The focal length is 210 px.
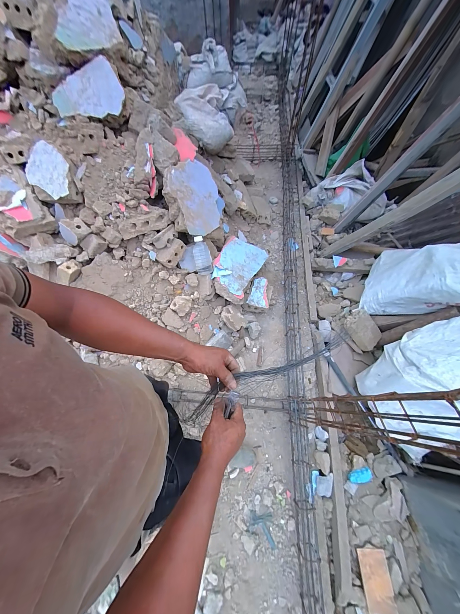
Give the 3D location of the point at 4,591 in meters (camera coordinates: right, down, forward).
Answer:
(-0.125, 0.159, 0.118)

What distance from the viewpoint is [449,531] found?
2.684 ft

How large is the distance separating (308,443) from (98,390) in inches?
47.59

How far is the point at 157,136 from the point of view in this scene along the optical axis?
102.3 centimetres

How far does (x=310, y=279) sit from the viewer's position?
165.8 cm

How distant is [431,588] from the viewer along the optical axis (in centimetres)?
85.8

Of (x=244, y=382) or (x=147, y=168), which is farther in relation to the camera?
(x=244, y=382)

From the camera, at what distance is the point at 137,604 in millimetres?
241

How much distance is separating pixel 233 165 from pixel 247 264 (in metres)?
0.926

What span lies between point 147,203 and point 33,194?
508 mm

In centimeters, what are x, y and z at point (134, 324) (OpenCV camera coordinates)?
(-18.4, 3.4, 41.1)

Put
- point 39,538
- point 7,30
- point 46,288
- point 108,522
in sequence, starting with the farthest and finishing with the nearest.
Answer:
1. point 7,30
2. point 46,288
3. point 108,522
4. point 39,538

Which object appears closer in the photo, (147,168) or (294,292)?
(147,168)

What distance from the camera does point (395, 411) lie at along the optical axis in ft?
3.454

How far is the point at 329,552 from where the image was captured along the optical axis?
100.1cm

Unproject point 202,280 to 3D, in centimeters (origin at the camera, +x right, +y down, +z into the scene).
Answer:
(-16.9, -16.1, 128.8)

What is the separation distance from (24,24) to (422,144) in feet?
7.260

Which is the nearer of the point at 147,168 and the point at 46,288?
the point at 46,288

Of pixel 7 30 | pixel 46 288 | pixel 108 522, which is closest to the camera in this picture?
pixel 108 522

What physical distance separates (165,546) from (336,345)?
1371 millimetres

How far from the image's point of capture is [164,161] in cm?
104.8

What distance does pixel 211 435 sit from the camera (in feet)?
1.305

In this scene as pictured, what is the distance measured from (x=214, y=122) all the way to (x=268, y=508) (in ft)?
7.536
